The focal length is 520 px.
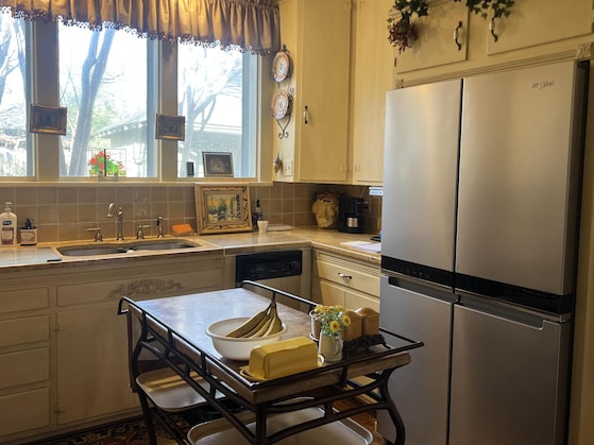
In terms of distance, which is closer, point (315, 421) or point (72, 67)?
point (315, 421)

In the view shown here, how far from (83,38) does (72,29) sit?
0.25 feet

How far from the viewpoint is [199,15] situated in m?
3.32

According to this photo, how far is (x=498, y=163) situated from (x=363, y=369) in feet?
3.51

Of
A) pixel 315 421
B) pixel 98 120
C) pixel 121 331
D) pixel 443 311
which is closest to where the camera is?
pixel 315 421

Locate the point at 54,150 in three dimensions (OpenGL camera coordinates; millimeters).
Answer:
(-1445, 431, -3034)

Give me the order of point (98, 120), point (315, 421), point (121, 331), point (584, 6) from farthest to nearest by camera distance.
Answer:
point (98, 120), point (121, 331), point (584, 6), point (315, 421)

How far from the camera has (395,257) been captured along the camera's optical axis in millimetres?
2488

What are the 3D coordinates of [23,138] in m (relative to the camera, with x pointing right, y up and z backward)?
(-1.61, 0.50, -3.00)

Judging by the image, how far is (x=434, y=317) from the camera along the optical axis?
2306 millimetres

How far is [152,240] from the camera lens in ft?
10.7

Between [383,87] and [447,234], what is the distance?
4.34ft

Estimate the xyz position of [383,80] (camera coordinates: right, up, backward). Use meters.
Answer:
(0.53, 0.88, -3.19)

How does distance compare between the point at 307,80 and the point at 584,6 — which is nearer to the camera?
the point at 584,6

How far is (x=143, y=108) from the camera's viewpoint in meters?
3.39

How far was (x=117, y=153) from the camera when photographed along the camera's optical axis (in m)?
3.29

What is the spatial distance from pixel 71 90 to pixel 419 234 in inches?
88.8

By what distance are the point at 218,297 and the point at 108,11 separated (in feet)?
6.59

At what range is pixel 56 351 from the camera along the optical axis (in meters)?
2.54

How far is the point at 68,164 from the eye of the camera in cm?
313

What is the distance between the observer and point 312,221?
13.5ft

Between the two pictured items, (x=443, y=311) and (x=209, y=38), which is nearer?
(x=443, y=311)

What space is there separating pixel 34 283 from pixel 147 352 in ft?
2.23
